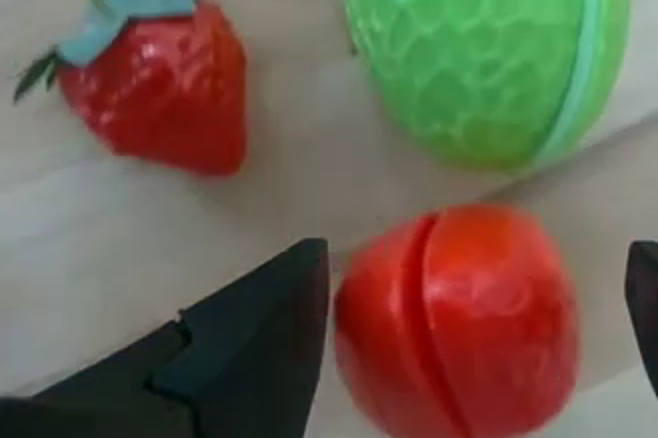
**Which direction, right or left as seen by the camera, moves the red round fruit at (x=457, y=327) horizontally farther from the strawberry at (x=153, y=85)?**
Right

**Packing a shelf left to right in the order shown in the photo, does the strawberry at (x=153, y=85) go in after or before the red round fruit at (x=457, y=327)?**
Before

